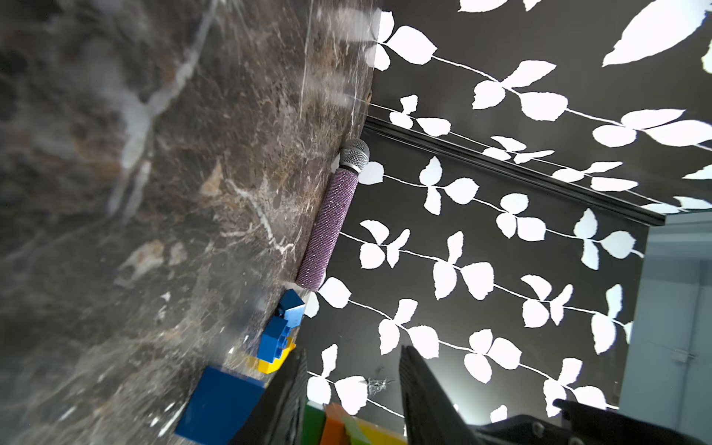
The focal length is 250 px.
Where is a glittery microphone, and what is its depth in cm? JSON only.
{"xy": [354, 149], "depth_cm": 40.1}
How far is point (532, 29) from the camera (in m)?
0.381
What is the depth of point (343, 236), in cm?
77.0
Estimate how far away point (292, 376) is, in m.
0.077
